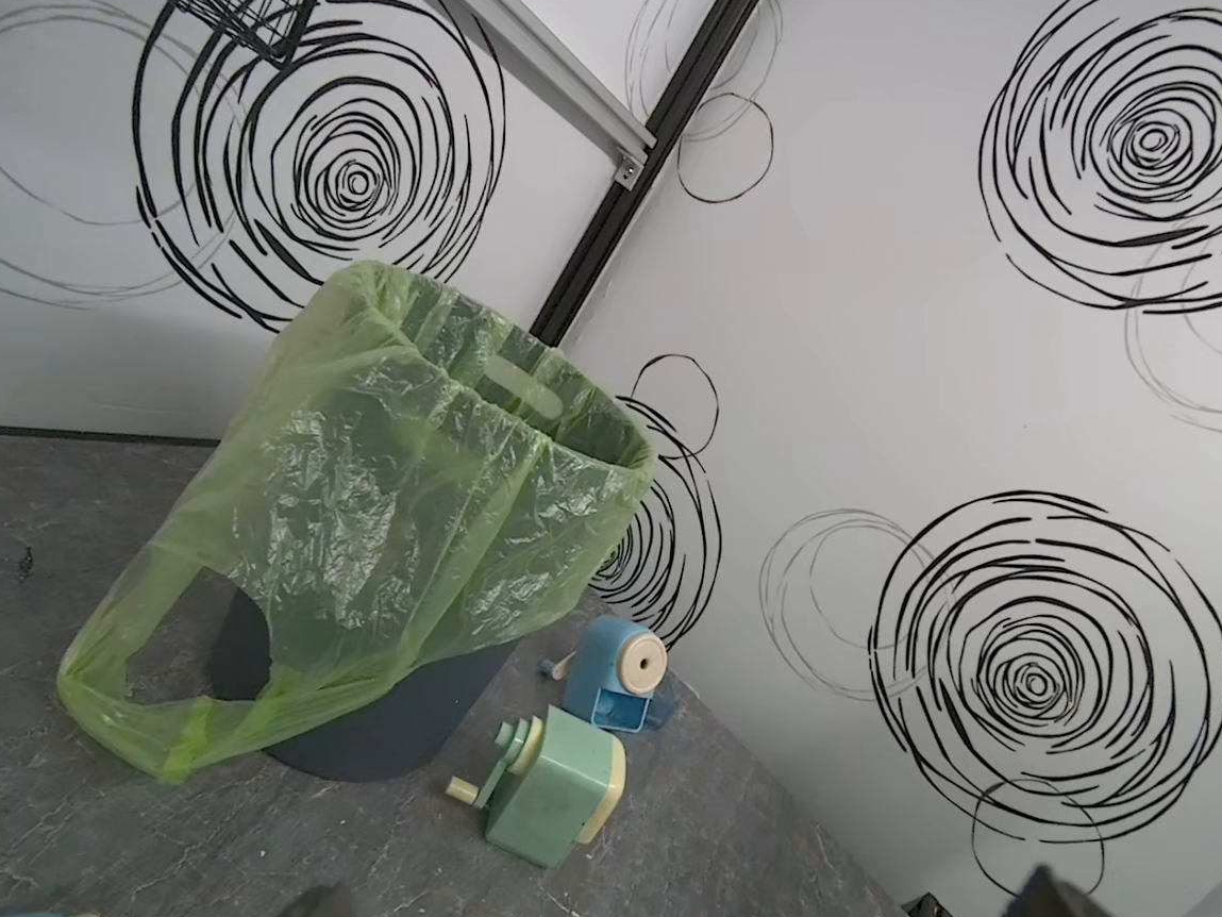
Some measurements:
**Question:** How long is the green bag from one end to the other, in cm?
**Answer:** Roughly 29.8 centimeters

**Question:** What is the depth value of the green bag, in cm?
**Answer:** Roughly 32.8 centimeters

